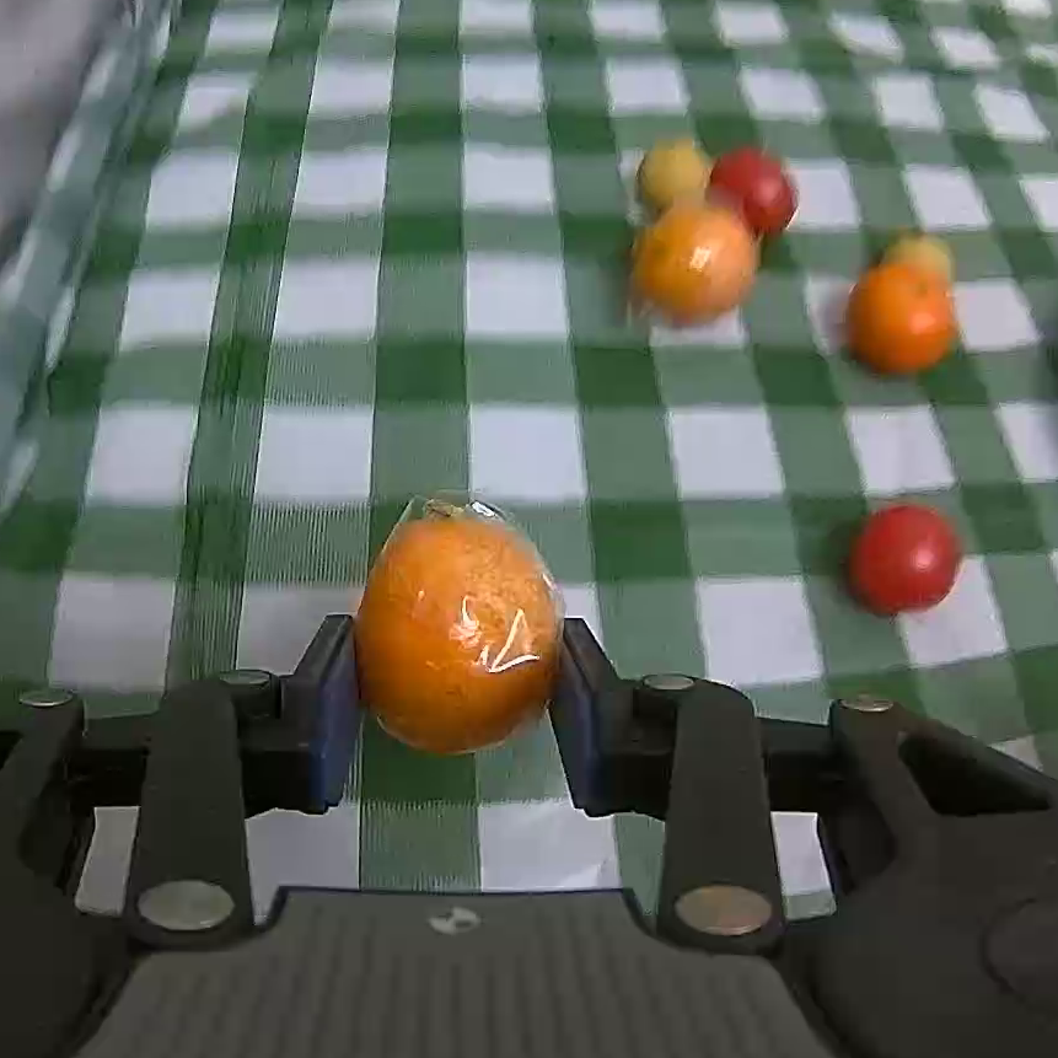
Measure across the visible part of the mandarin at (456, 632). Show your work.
Actual size ≈ 4.0 cm
Edge pixels: (440, 752), (473, 511)
Size in the image = √((473 - 440)² + (752 - 511)²) = 243 px
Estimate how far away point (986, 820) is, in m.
0.064
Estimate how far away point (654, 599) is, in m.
0.244
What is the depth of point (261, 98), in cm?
36.0
